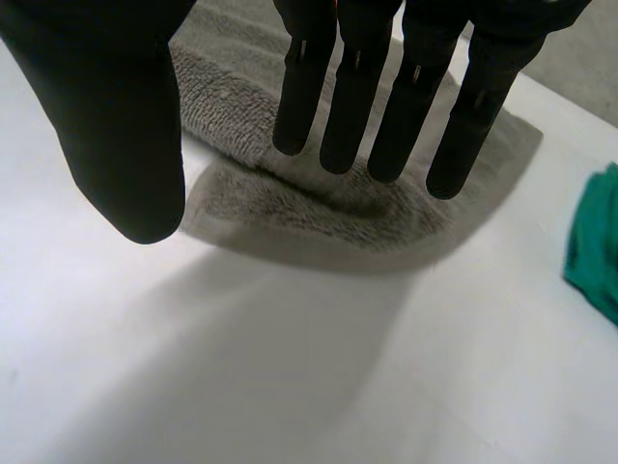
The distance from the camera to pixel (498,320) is one hundred ninety-seven millimetres.
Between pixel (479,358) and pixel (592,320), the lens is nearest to pixel (479,358).
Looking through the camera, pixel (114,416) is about one hundred twenty-three millimetres away.
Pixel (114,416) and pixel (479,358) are one hundred fifty-four millimetres apart.
